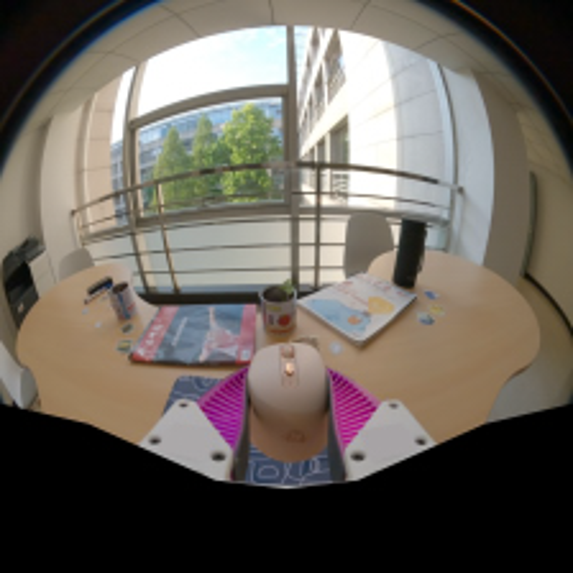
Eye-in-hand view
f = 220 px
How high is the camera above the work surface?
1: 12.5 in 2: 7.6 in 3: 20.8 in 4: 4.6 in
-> 1
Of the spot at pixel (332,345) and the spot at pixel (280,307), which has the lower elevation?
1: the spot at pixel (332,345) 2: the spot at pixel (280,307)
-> 1
